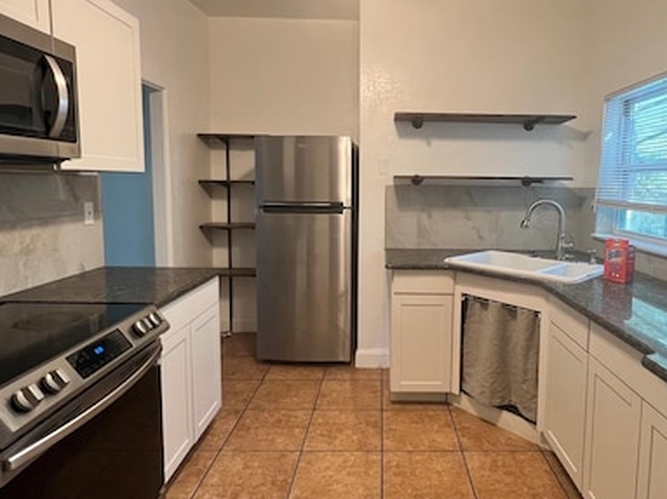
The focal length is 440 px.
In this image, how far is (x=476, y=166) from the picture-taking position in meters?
3.00

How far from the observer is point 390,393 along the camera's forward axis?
9.30 ft

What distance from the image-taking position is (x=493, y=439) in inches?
92.8

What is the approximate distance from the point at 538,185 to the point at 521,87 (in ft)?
2.32

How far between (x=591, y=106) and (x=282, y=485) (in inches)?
116

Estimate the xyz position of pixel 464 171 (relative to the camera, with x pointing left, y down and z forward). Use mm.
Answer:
(-956, -568, 3023)

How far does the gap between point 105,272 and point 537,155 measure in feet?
9.06

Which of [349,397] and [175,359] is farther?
[349,397]

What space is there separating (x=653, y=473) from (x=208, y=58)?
13.0 feet

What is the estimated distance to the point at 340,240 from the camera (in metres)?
3.26

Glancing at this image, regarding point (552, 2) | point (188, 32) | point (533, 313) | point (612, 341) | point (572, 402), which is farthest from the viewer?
point (188, 32)

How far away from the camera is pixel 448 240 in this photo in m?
3.12

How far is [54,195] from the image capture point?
7.19ft

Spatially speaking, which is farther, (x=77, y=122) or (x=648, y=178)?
(x=648, y=178)

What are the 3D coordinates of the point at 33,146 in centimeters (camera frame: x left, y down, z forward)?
(90, -32, 148)

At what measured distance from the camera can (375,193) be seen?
3.14 meters

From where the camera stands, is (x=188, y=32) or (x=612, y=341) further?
(x=188, y=32)

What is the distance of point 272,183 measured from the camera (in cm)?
325

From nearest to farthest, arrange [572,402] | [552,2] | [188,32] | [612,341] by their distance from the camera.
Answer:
1. [612,341]
2. [572,402]
3. [552,2]
4. [188,32]

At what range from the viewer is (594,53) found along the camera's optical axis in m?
2.70

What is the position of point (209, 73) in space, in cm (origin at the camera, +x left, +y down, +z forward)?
(101, -150, 382)

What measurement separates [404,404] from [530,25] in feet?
8.88

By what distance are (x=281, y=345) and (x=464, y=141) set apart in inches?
80.0
